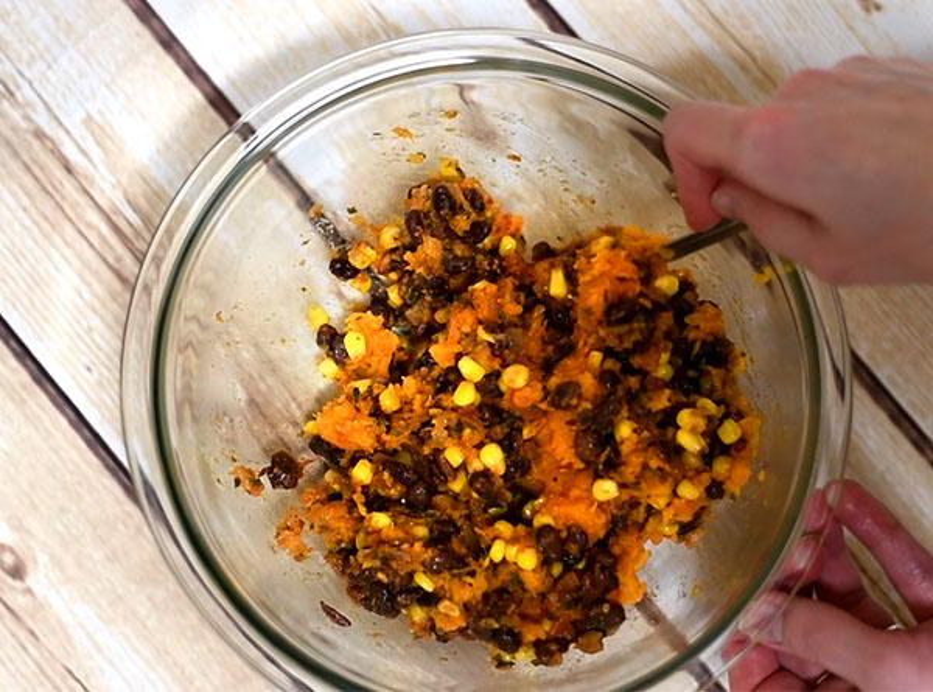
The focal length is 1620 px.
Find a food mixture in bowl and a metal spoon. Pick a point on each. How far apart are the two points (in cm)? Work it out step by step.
Food mixture in bowl: pixel (510, 426), depth ≈ 54.8 cm
Metal spoon: pixel (703, 238), depth ≈ 53.9 cm
Gap in the image plane ≈ 9.0 cm
Depth gap = 54.8 − 53.9 = 0.9 cm
Total distance = √(gap in the image plane² + depth gap²) = √(9.0² + 0.9²) = 9.0 cm
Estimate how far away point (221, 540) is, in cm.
56.2
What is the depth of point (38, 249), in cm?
58.0
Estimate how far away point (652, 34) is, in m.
0.575
